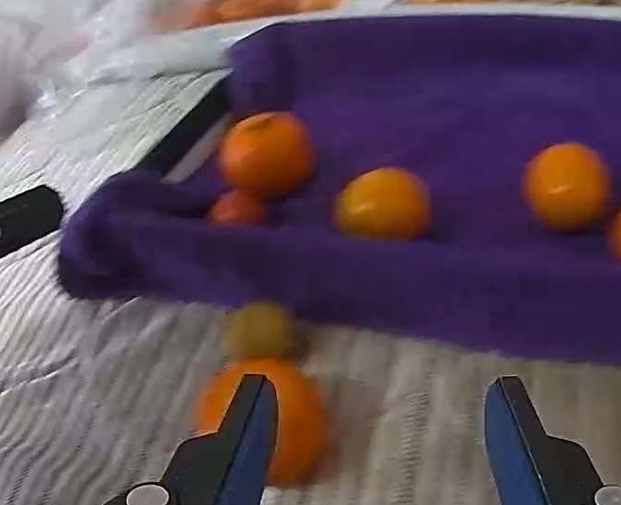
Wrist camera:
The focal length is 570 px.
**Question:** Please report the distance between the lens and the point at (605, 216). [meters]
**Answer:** That's 0.208 m.

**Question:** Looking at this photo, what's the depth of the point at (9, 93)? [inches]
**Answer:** 22.3 in from the camera.

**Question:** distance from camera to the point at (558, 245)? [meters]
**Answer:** Looks like 0.206 m.

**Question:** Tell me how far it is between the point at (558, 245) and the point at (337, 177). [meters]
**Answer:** Best guess: 0.111 m.

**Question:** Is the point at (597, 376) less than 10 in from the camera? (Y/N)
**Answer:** Y

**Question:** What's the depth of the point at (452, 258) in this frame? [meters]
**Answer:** That's 0.174 m.

